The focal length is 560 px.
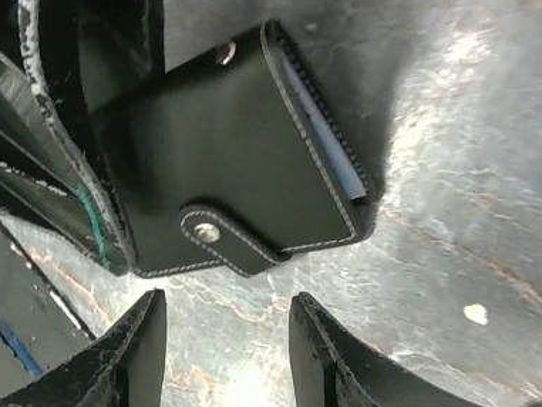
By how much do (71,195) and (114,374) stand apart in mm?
101

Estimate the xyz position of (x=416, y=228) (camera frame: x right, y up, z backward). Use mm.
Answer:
(48, -9, -190)

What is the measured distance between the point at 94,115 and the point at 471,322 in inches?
5.65

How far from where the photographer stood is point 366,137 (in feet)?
0.644

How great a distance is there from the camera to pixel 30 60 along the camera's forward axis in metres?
0.126

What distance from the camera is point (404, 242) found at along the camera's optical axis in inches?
7.59

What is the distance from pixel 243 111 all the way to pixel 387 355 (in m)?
0.101

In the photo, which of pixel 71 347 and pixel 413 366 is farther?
pixel 71 347

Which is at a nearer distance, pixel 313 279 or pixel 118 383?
pixel 118 383

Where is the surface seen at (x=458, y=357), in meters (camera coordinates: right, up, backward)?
(0.062, -0.051, -0.186)

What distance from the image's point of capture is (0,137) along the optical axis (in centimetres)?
16.3

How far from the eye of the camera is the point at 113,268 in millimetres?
195

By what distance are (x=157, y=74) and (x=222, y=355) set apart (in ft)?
0.420

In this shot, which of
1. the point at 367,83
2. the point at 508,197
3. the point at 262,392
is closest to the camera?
the point at 508,197

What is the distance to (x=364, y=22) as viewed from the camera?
0.192 m

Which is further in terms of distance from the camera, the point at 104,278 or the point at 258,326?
the point at 104,278

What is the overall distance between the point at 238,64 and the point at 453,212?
0.271 feet

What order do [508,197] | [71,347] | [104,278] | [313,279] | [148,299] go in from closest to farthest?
[148,299] < [508,197] < [313,279] < [104,278] < [71,347]

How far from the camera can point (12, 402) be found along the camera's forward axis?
0.249 feet

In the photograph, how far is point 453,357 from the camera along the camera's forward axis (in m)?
0.187

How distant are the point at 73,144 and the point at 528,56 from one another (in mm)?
131

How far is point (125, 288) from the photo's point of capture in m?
0.281

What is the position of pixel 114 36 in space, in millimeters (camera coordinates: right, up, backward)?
(-50, 53, -178)
